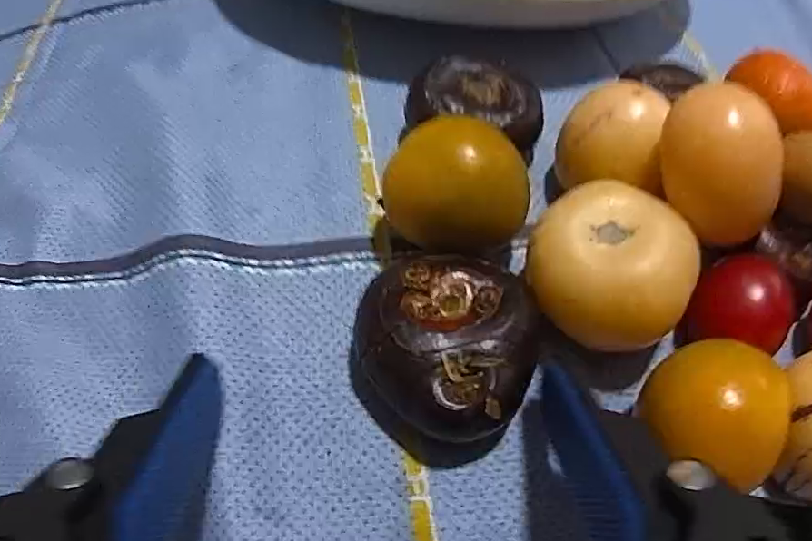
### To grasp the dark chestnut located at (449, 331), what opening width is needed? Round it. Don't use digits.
four centimetres

